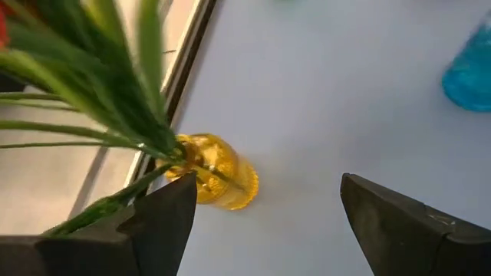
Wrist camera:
gripper advance to level with the blue vase at (466, 81) ... 5.5 inches
the yellow vase at (227, 180) L/R ... left
finger alignment to the blue vase at (466, 81) ... 7.6 inches right; 1.1 inches up
